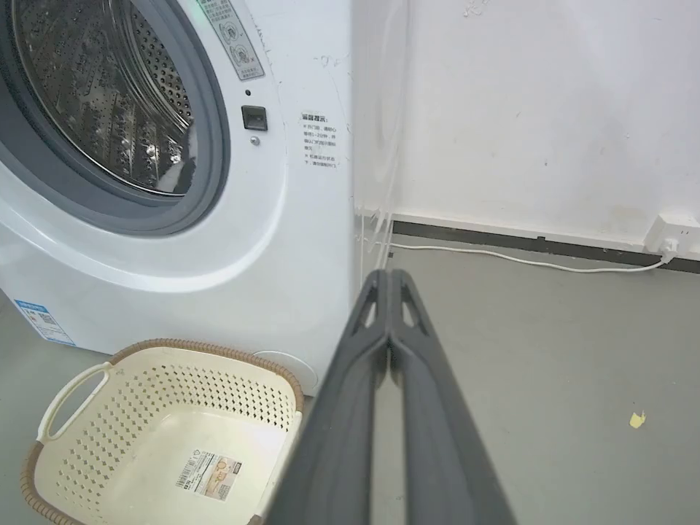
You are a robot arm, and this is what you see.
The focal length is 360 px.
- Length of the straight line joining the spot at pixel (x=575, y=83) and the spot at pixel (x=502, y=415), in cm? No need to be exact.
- approximately 66 cm
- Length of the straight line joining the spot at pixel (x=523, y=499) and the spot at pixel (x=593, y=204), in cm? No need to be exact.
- approximately 67 cm
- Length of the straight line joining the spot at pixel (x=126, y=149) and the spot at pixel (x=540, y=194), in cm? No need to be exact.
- approximately 85 cm
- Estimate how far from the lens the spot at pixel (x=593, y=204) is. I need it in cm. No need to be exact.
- approximately 81 cm
